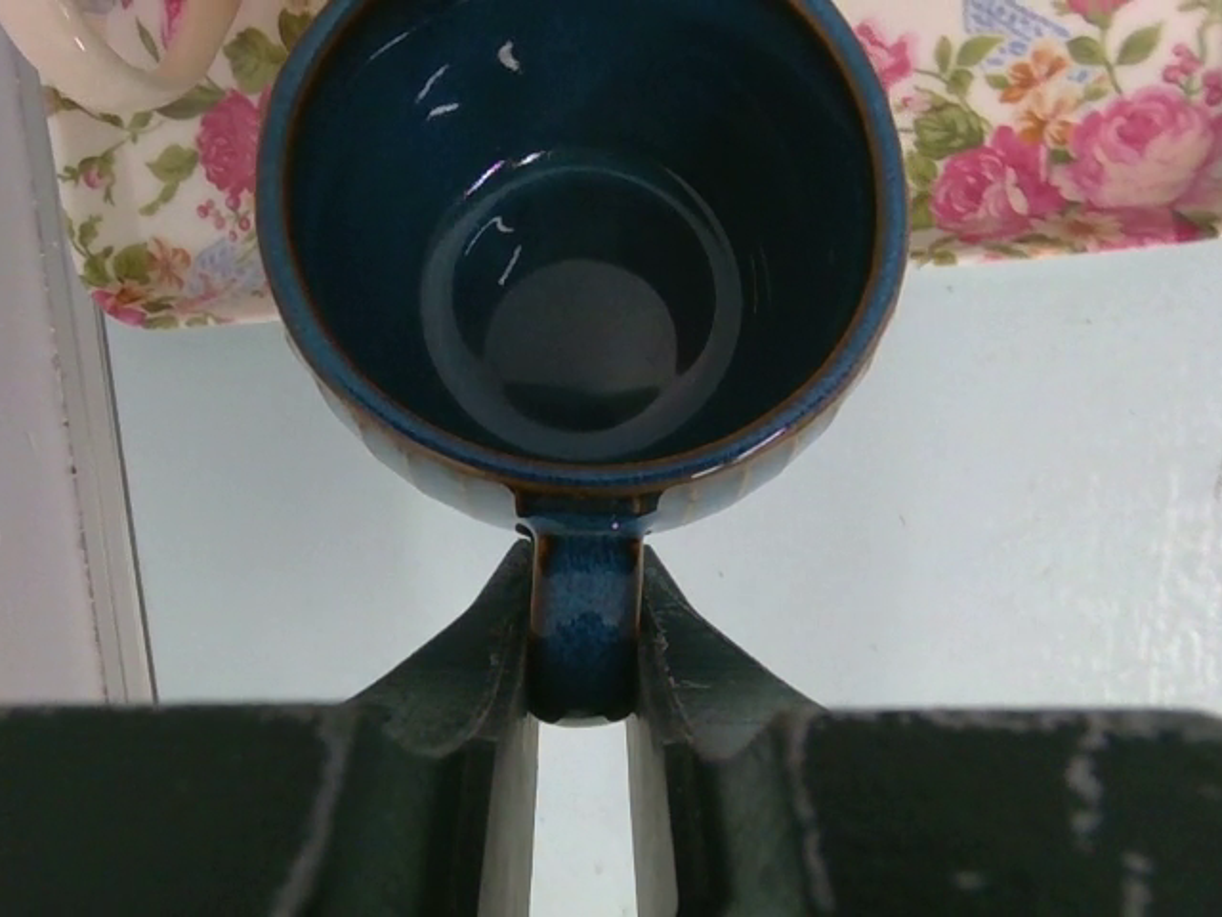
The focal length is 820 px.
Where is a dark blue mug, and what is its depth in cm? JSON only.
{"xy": [583, 190], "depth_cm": 14.0}
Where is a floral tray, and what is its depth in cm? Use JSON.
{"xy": [1117, 123], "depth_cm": 17.6}
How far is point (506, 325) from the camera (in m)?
0.14
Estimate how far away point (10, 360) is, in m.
0.29
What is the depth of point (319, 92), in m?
0.10
